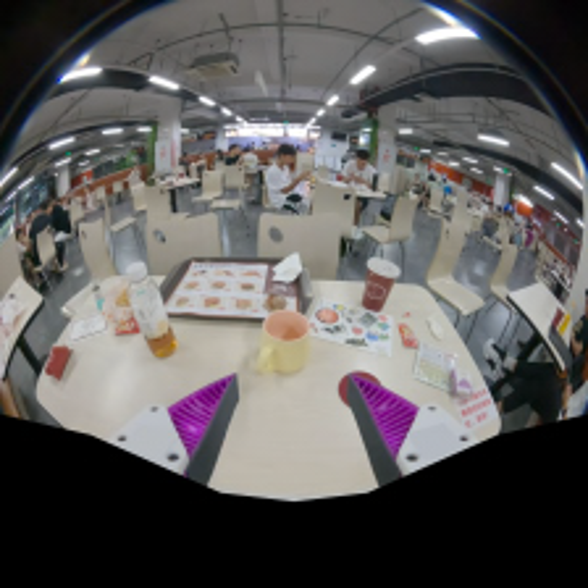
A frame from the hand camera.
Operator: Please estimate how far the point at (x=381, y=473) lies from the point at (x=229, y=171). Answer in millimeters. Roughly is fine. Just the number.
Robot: 4189
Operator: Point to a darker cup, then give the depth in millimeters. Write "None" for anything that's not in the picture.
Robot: (x=379, y=284), 544 millimetres
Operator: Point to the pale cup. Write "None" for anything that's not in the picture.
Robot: (x=287, y=342)
